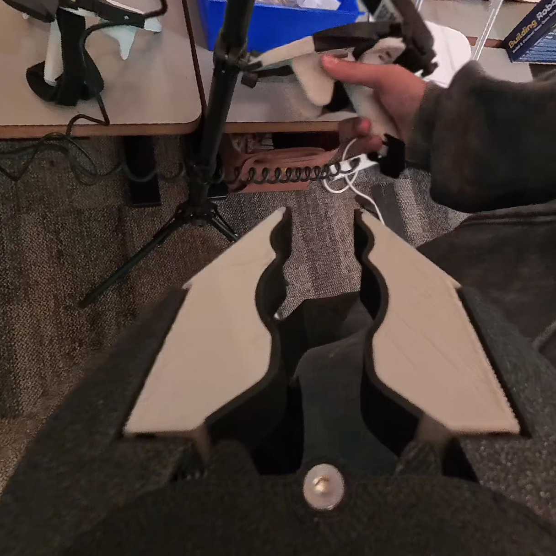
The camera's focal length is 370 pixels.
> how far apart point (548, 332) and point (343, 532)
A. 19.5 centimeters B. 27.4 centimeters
A.
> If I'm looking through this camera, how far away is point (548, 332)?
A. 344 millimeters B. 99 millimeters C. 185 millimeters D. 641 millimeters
C.
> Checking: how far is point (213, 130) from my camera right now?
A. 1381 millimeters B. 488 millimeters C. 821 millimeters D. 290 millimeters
B.
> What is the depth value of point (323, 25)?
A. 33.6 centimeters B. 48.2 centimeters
B.
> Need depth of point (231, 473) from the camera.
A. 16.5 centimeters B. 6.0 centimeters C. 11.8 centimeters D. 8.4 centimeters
B.
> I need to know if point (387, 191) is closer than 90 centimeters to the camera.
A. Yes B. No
B.
